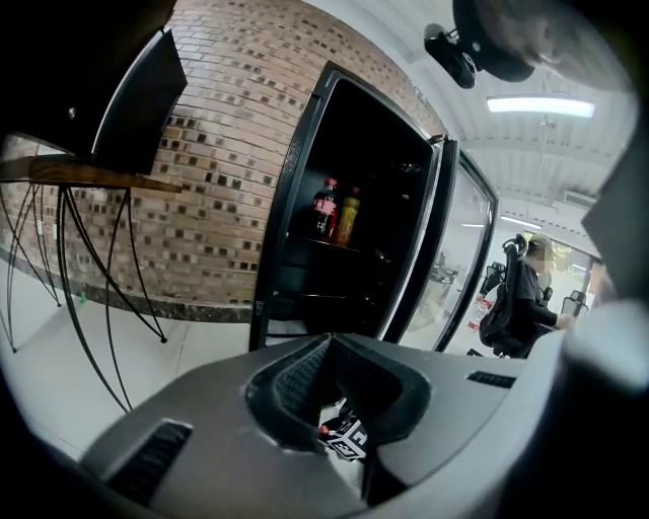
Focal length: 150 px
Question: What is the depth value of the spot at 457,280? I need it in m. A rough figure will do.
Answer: 0.46 m.

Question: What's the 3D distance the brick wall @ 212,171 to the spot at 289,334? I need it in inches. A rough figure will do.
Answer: 33 in.

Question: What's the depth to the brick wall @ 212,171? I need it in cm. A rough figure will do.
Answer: 59 cm.

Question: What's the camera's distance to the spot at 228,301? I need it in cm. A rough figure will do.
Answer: 81 cm.

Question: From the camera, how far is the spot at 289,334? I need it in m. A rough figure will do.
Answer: 0.57 m.

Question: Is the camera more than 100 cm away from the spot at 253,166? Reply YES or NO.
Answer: NO.

